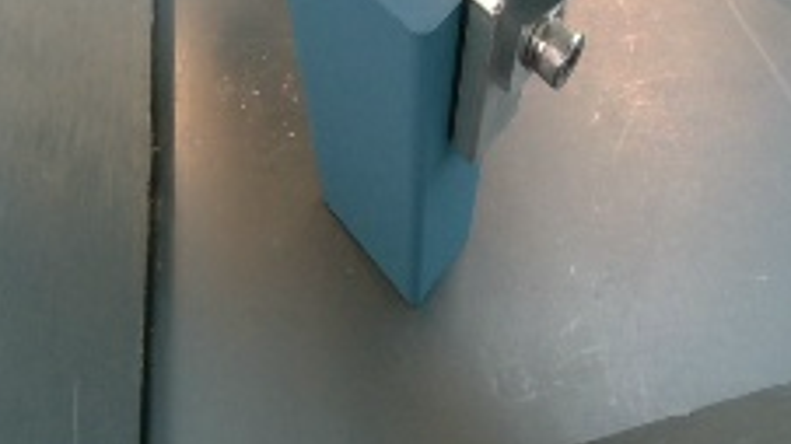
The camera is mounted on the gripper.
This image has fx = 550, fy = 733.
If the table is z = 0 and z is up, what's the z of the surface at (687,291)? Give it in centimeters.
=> 0.0 centimeters
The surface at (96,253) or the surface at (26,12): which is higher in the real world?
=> The surface at (26,12)
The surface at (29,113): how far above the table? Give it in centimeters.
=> 4.0 centimeters
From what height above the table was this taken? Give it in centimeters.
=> 17.5 centimeters
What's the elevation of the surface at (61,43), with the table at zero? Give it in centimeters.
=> 3.5 centimeters
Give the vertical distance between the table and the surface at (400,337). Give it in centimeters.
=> 0.0 centimeters
